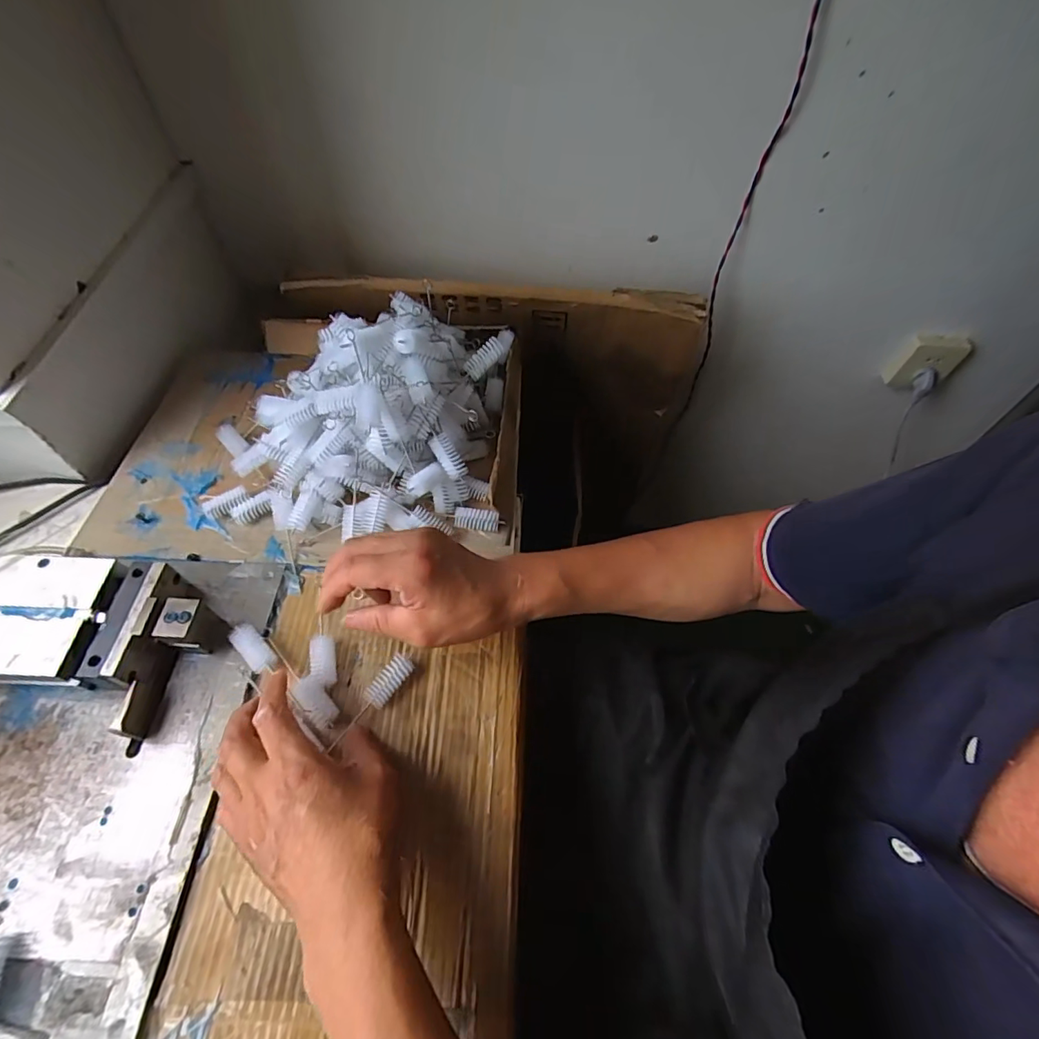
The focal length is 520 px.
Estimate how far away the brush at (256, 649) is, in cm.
41.4
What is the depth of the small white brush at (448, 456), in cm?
46.8
